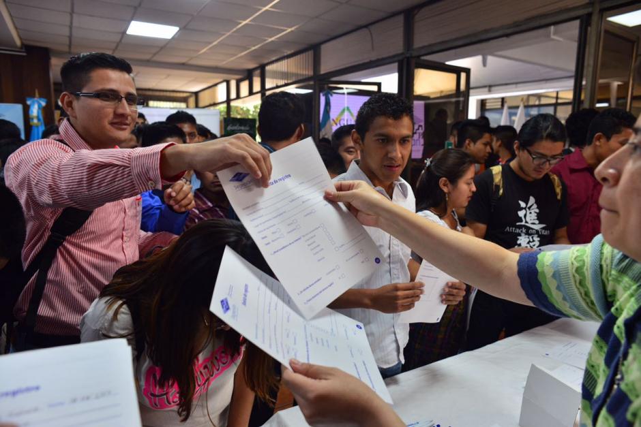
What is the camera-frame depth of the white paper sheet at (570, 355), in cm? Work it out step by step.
Edge pixels: (546, 351), (586, 362)
Physical size parallel to the image plane ≈ 14.5 cm
Apparent size = √((586 − 546)² + (362 − 351)²) = 41 px
Focal length ≈ 410 px
Depth = focal length × physical size / apparent size = 410 × 14.5 / 41 = 145.0 cm
